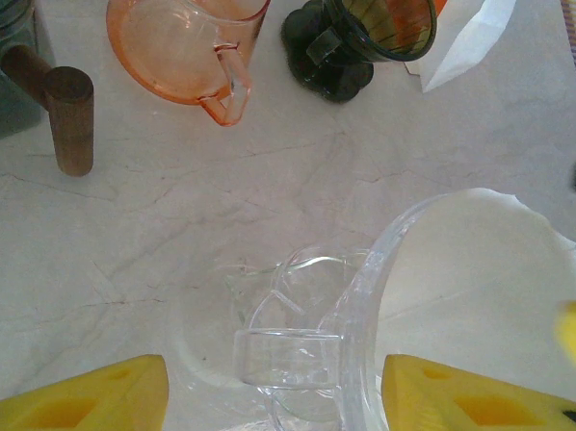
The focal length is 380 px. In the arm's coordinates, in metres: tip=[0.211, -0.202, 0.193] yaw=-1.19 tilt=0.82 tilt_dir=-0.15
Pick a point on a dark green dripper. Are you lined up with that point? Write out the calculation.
Dark green dripper: pixel (364, 38)
Where the gripper would land if lowered vertically: (144, 341)
Offset right in the image ≈ 0.118 m
Offset up in the image ≈ 0.205 m
Image right, in the arm's axes = (cos(yaw), sin(yaw)) = (cos(-1.19), sin(-1.19)) = (0.372, -0.928)
Image up, in the arm's axes = (-sin(yaw), cos(yaw)) = (0.928, 0.372)
Move = offset right · image right + offset up · image up = 0.118 · (0.372, -0.928) + 0.205 · (0.928, 0.372) = (0.234, -0.033) m
Goal = tip + move = (0.211, -0.202) + (0.234, -0.033) = (0.445, -0.235) m
Distance to move = √(0.234² + (-0.033)²) = 0.236 m
Lined up (within 0.02 m)? 0.236 ≥ 0.02, so no
